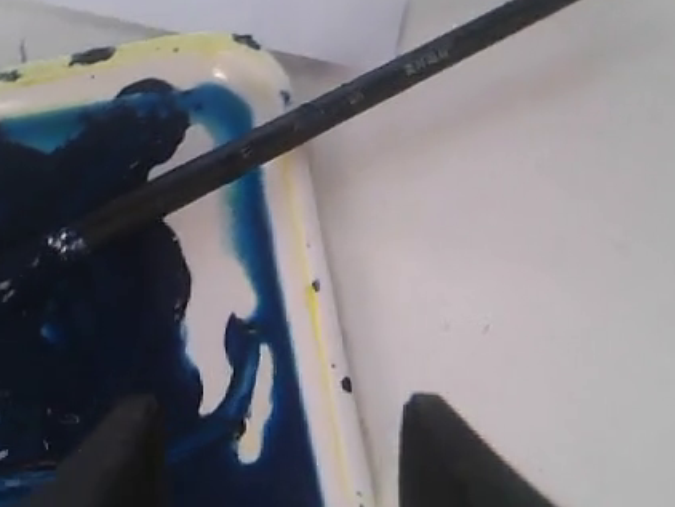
Compared to the point at (x=67, y=496), how much farther from the lens is the point at (x=2, y=21)?
0.199 m
How much distance separates the camera from the point at (x=360, y=189)?
0.281 m
From the point at (x=91, y=259), how far is the point at (x=360, y=189)?
0.099 m
